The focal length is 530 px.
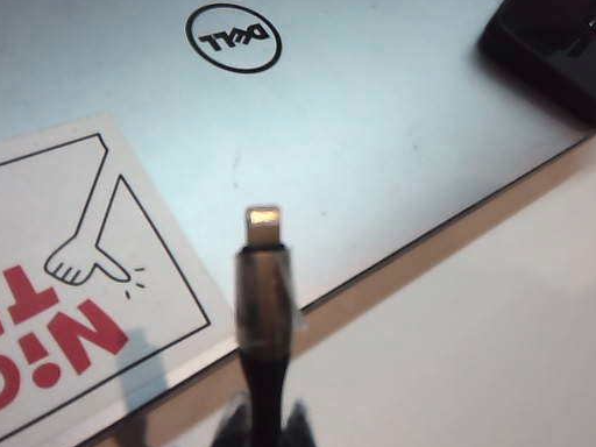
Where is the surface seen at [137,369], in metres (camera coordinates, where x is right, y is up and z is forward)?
(-0.044, -0.041, 0.150)

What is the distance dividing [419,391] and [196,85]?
0.142m

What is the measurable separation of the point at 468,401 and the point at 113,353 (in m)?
0.126

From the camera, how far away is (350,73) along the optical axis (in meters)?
0.234

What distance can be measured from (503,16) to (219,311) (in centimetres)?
21.1

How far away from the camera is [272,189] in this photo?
192 mm

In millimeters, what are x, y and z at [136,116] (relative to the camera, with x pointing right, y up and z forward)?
(-57, 38, 191)

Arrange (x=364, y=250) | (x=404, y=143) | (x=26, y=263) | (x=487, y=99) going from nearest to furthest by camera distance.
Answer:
(x=26, y=263)
(x=364, y=250)
(x=404, y=143)
(x=487, y=99)

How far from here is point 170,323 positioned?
15.9 centimetres

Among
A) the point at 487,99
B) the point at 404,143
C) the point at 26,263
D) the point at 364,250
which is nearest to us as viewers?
the point at 26,263

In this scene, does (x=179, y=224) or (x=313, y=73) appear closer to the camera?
(x=179, y=224)

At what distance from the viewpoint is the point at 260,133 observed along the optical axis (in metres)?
0.203

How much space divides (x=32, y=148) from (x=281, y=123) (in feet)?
0.286

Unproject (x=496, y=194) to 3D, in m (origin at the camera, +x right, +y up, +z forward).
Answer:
(0.086, 0.012, 0.226)

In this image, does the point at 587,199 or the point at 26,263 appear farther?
the point at 587,199

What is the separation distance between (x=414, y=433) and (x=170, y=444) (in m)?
0.082

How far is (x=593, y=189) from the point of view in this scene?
0.271 m

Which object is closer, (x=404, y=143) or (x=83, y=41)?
(x=83, y=41)

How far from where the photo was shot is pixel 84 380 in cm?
14.5

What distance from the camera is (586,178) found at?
27.4 centimetres

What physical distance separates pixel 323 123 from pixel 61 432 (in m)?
0.140

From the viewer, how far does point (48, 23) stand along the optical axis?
7.89 inches

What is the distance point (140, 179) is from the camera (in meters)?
0.179
